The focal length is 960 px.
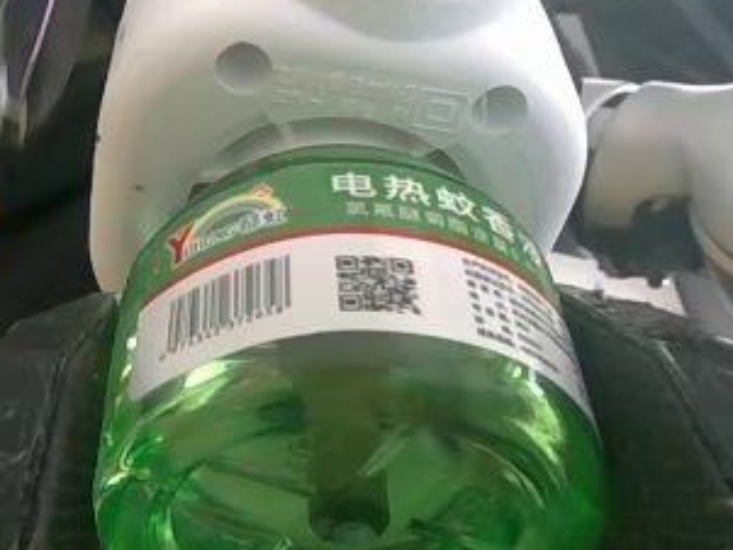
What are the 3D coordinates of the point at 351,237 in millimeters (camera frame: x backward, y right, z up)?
(-77, -1, 3)

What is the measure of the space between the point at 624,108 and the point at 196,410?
28.0 centimetres

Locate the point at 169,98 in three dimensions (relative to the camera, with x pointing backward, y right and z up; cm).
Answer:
(-9.3, -2.0, 1.8)

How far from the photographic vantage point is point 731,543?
0.221 feet

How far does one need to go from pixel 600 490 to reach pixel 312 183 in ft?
0.114

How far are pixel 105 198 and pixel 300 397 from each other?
0.140ft

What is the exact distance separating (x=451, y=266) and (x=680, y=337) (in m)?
0.021

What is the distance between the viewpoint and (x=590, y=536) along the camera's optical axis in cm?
8.4

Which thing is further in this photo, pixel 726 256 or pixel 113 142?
pixel 726 256

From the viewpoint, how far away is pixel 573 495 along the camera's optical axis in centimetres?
8.0

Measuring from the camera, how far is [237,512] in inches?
3.19

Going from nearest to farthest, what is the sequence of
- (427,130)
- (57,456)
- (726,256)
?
1. (57,456)
2. (427,130)
3. (726,256)

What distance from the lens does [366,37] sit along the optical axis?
9.2cm

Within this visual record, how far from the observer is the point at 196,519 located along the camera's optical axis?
0.265 feet

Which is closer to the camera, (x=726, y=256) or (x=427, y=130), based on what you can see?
(x=427, y=130)

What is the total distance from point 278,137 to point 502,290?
30mm

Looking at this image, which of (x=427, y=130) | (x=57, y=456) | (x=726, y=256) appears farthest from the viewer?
(x=726, y=256)

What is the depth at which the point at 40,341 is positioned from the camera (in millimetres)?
80

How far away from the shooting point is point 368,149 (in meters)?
0.087

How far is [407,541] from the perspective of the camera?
0.085 m

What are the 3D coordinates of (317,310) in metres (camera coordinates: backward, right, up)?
(-0.071, -0.004, -0.003)

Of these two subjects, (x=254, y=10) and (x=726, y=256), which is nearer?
(x=254, y=10)
